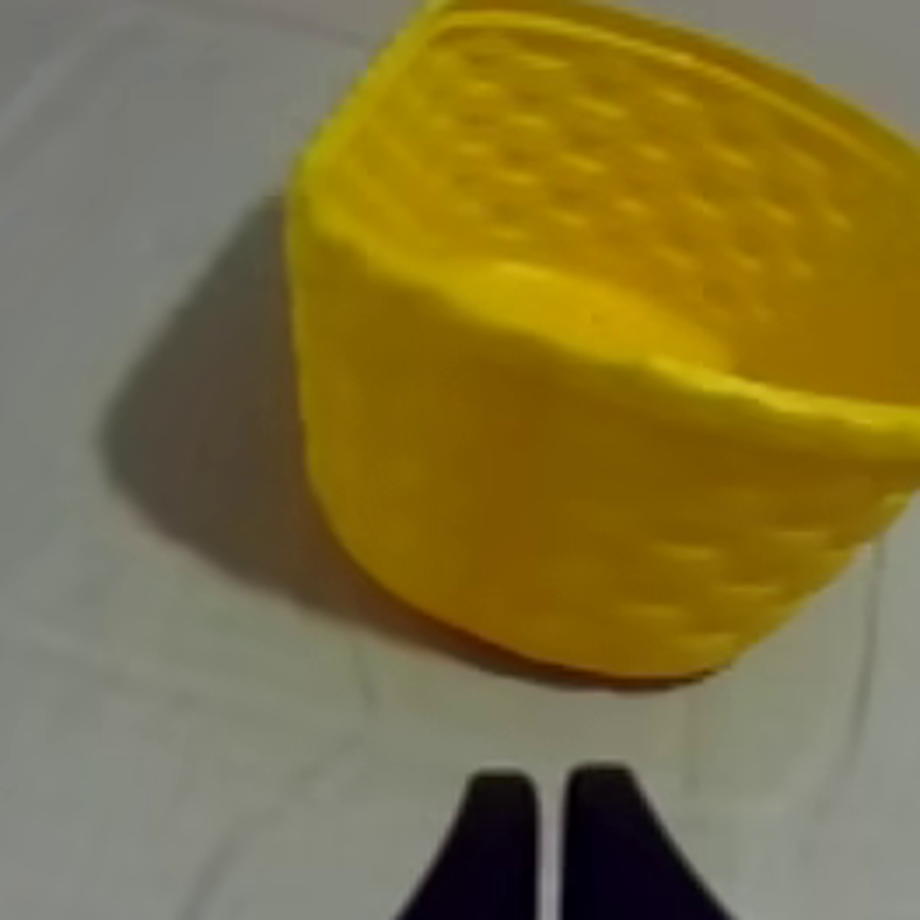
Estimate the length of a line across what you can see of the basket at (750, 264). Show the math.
Physical size ~ 17.2 cm
Opposite edges: (290, 183), (906, 491)
Apparent size = sqrt((906 - 290)**2 + (491 - 183)**2) = 689 px
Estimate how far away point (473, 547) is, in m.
0.351
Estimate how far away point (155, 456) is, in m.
0.406
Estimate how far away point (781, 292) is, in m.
0.511
